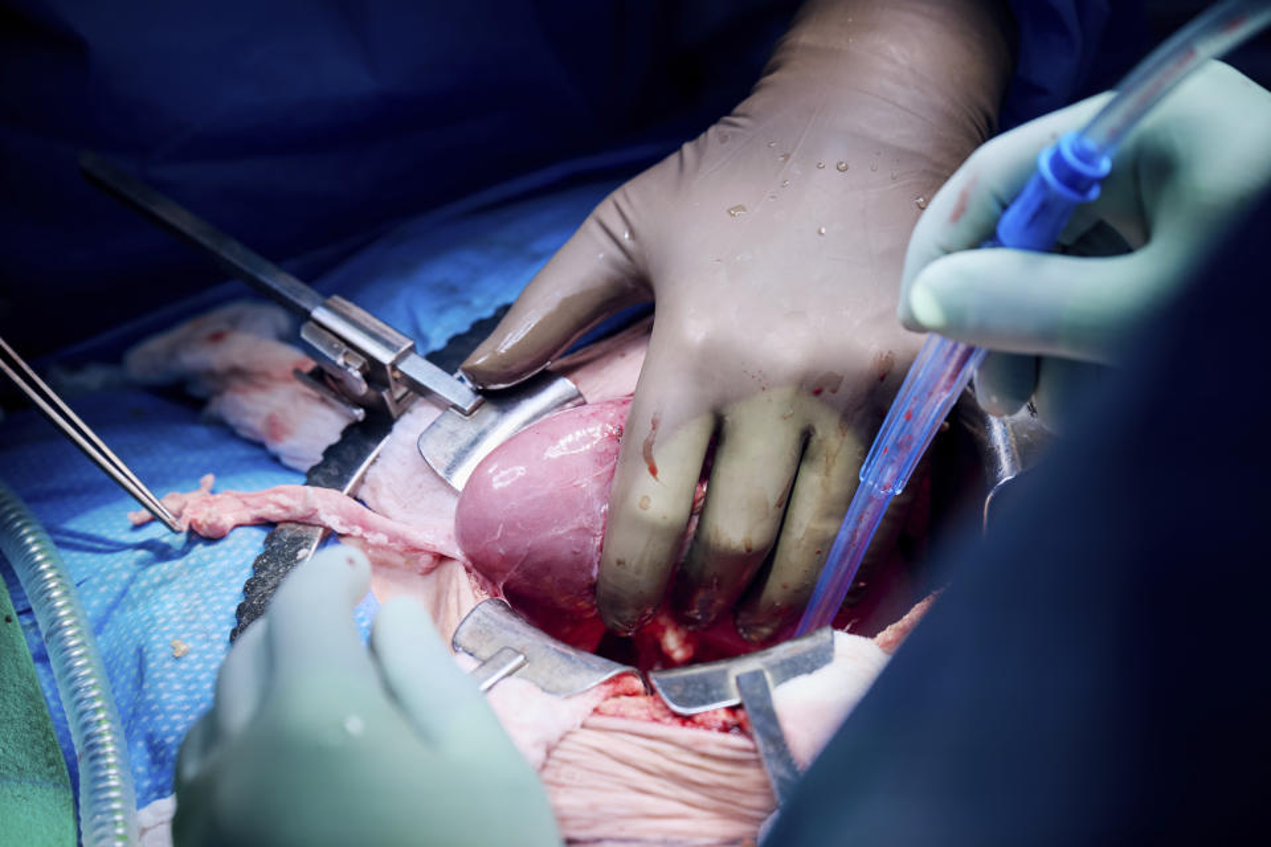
Out of the thin metal rod near (204, 236) and the stainless steel instrument near (527, 653), which is closer in? Answer: the stainless steel instrument
Let me know the depth of pixel (501, 106). [metres] Answer: 0.434 metres
Please report the distance between the lens and pixel (213, 91). [metres] Answer: 0.371 metres
For this image, determine the depth of pixel (747, 248). [metres] Answer: 0.324 metres
From where this photo was taken, how far away is pixel (453, 191)? [metres] Answer: 0.460 metres
